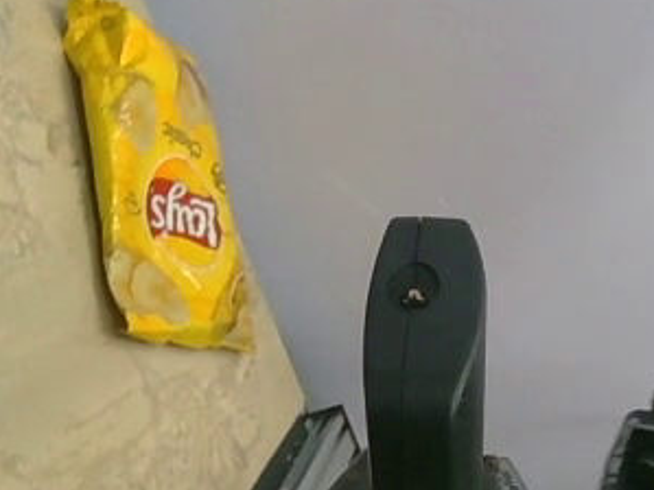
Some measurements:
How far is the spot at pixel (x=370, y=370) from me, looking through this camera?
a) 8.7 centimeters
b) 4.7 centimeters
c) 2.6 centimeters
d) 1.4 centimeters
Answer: a
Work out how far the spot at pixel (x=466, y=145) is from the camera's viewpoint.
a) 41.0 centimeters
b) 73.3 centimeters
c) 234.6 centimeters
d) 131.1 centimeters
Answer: b
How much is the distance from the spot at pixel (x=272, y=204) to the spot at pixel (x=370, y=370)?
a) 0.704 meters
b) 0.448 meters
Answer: a
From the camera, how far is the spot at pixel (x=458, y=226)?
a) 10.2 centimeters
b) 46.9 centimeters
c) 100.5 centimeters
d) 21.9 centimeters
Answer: a
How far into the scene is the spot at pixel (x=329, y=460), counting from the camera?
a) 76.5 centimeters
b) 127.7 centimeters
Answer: a
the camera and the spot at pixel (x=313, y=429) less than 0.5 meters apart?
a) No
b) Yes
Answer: a
